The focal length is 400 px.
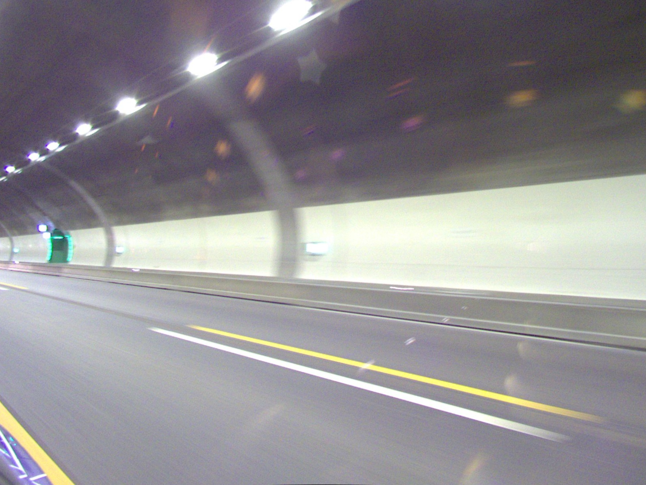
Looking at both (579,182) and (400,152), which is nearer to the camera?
(579,182)

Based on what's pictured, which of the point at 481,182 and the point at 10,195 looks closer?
the point at 481,182

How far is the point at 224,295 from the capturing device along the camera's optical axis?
11.3 metres

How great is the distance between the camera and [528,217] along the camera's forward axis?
37.6 ft

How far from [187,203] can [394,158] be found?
13690 millimetres

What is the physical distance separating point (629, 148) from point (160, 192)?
72.5 ft

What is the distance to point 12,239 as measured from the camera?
5044 cm

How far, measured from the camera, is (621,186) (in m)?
9.95

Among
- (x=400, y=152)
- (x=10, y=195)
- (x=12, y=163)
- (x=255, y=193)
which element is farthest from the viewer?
(x=10, y=195)

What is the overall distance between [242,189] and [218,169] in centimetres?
148

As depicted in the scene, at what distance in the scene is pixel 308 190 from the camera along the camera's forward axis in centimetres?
1663

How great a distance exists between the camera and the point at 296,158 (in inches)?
629

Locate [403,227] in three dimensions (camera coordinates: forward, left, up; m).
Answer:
(14.14, -2.83, 0.52)

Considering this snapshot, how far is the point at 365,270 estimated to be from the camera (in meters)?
15.1

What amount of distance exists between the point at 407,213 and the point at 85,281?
13.2 m

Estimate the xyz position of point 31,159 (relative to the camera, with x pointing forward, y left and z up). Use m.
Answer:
(28.04, 20.22, 5.62)

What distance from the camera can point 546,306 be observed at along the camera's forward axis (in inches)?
246

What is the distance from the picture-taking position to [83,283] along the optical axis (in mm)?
16033

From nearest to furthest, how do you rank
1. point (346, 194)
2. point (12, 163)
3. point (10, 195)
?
point (346, 194) → point (12, 163) → point (10, 195)

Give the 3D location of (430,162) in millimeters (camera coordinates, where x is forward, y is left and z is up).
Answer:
(12769, -3422, 2457)

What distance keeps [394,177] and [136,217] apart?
20.3 meters

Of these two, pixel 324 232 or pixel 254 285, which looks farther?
pixel 324 232

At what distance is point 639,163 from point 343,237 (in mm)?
9421
